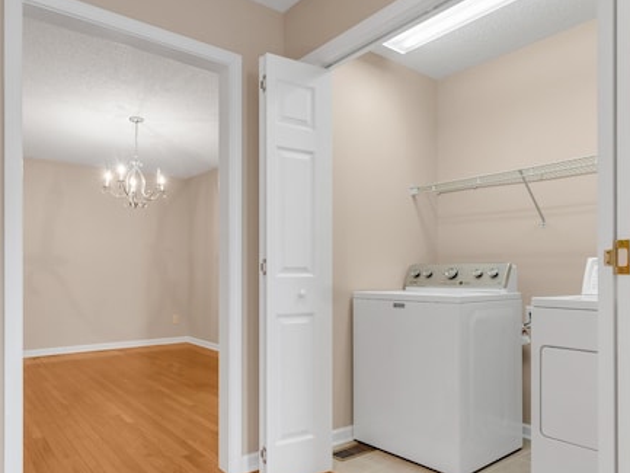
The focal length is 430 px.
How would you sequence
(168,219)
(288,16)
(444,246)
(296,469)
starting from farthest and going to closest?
(168,219)
(444,246)
(288,16)
(296,469)

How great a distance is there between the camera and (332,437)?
2509 millimetres

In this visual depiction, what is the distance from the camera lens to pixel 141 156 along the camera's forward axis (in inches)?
209

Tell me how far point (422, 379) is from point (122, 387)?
2756mm

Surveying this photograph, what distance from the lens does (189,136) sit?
4.63 meters

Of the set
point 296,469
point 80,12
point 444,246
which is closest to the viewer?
point 80,12

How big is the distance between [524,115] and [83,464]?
3.44 m

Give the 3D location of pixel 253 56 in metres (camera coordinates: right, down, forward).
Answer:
(-0.34, -0.98, 2.40)

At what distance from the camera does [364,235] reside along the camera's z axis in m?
2.98

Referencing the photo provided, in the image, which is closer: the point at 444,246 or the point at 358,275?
the point at 358,275

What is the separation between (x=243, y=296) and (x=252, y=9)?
1.58 metres

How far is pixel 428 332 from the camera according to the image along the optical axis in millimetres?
2398

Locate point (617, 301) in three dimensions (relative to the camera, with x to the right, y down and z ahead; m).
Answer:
(0.70, 0.16, 1.09)

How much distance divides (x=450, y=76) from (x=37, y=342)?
5477 millimetres

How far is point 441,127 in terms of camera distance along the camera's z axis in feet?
11.7

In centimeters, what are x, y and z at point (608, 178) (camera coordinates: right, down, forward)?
(68, -13, 111)

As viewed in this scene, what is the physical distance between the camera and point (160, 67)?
3.08 metres

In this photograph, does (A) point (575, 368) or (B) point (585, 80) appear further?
(B) point (585, 80)

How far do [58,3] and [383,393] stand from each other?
2553mm

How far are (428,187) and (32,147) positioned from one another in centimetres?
444

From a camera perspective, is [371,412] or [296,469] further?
[371,412]

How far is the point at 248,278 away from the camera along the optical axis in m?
2.28

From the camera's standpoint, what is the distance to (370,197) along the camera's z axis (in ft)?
9.98
